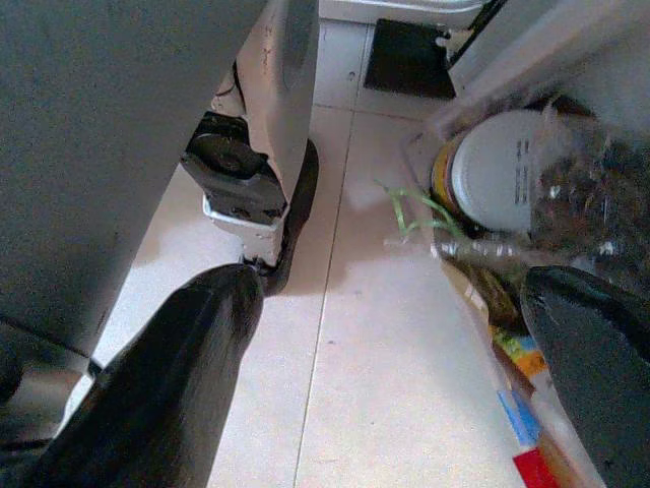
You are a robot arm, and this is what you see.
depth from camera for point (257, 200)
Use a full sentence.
Point (257, 200) lies at roughly 0.383m from the camera.
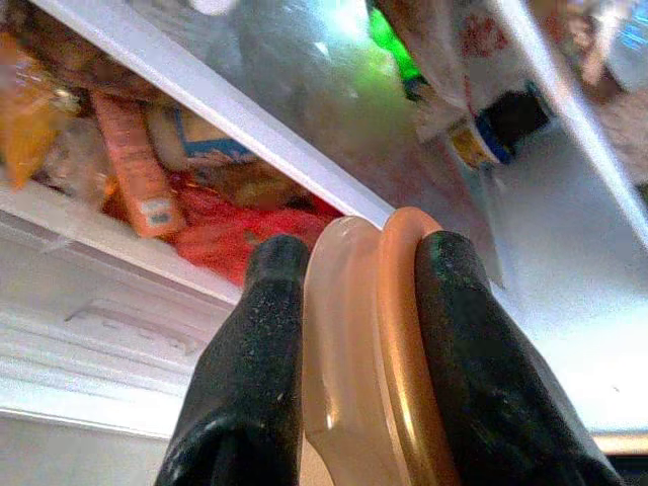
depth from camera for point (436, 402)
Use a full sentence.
Point (436, 402) lies at roughly 0.064m from the camera.
